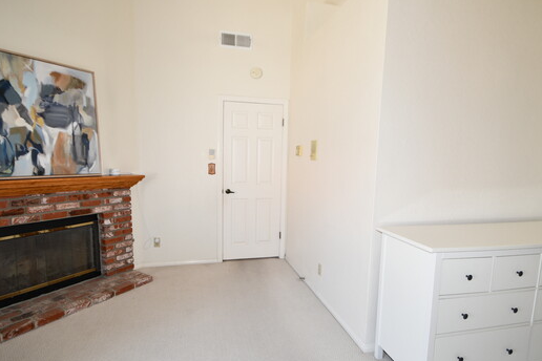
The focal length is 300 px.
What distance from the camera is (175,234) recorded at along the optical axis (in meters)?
3.85

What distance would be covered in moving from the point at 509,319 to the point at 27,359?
3.16m

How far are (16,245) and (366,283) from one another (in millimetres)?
3007

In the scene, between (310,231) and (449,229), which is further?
(310,231)

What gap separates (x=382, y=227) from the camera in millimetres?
2122

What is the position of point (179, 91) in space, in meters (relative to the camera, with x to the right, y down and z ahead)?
(-1.12, -1.07, 3.76)

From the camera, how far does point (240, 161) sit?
4001mm

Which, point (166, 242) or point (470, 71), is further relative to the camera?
point (166, 242)

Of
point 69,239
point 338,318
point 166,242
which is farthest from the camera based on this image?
point 166,242

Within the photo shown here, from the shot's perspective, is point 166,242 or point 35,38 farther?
point 166,242

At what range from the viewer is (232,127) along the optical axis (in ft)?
12.9

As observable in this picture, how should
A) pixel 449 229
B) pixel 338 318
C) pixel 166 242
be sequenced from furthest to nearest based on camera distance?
1. pixel 166 242
2. pixel 338 318
3. pixel 449 229

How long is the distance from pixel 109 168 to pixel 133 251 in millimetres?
1033

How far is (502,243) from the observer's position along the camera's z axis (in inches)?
68.3

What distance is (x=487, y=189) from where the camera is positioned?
2.32 meters

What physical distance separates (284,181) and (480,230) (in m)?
2.48

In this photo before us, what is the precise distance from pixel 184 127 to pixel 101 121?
0.90 m

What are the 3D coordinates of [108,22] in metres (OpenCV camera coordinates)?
(-1.73, -1.67, 3.32)

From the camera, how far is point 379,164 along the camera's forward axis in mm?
2109

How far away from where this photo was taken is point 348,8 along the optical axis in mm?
2561

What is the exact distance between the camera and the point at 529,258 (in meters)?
1.78

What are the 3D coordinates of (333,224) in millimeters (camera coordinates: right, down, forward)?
(572, 406, 2750)

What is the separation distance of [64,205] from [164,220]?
3.70 feet
